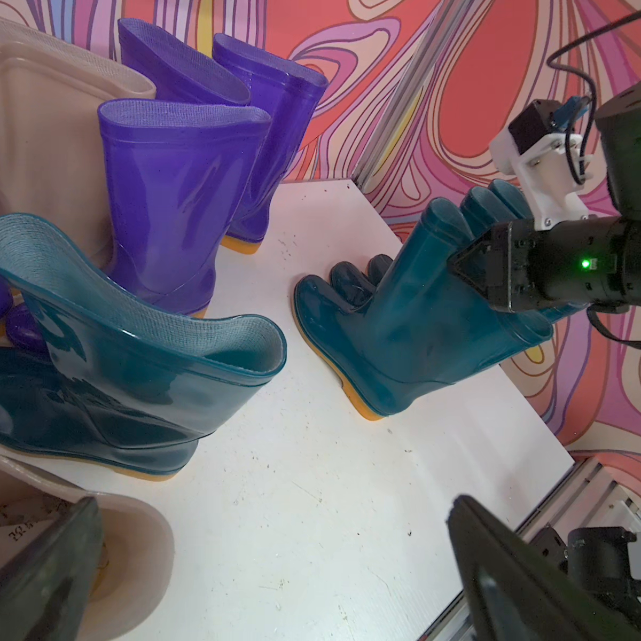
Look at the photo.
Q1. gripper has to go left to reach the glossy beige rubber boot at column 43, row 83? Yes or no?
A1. yes

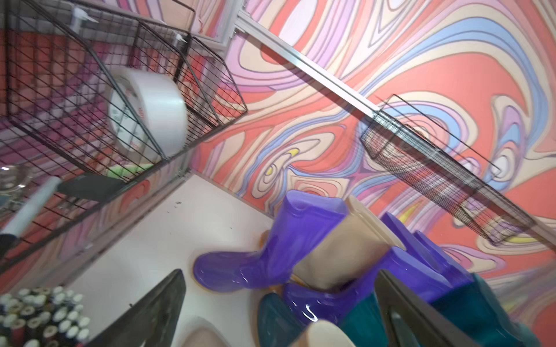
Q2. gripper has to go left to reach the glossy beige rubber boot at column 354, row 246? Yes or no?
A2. no

